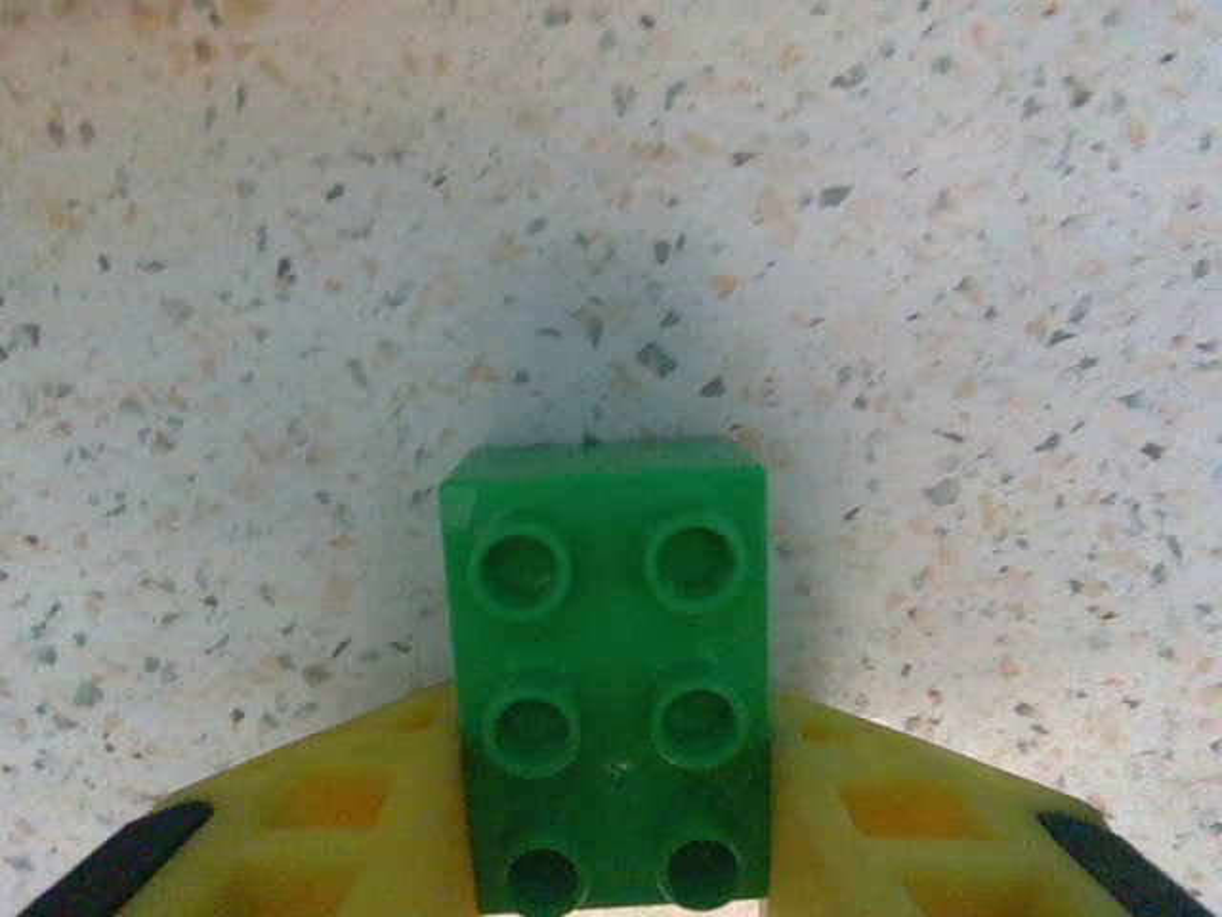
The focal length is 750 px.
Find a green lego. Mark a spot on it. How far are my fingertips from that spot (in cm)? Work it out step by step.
Where the fingertips would meet: pixel (620, 730), depth ≈ 9.3 cm
Green lego: pixel (608, 564), depth ≈ 7.3 cm
Ahead = object depth - fingertip depth = 7.3 - 9.3 = -2.0 cm
Right of the fingertips ≈ -0.2 cm
Down from the fingertips ≈ -2.4 cm
Distance = √(ahead² + right² + down²) = √((-2.0)² + (-0.2)² + (-2.4)²) = 3.1 cm
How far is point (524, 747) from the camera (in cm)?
7.5
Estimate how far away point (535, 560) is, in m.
0.073
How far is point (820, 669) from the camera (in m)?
0.097
